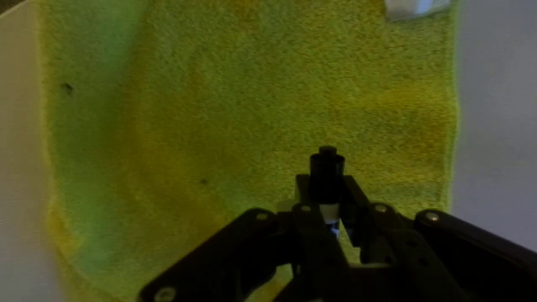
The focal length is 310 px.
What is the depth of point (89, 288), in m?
0.249
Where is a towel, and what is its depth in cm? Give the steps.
Position in the image: (200, 90)
Opposite edges: (46, 151), (452, 146)
Span in the image = √((452 - 46)² + (151 - 146)²) = 406 px
Real span ≈ 27.9 cm
Distance from the camera = focal length × real span / span in the image = 310 × 27.9 / 406 = 21.3 cm
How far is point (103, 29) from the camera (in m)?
0.200
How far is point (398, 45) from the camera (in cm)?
19.4
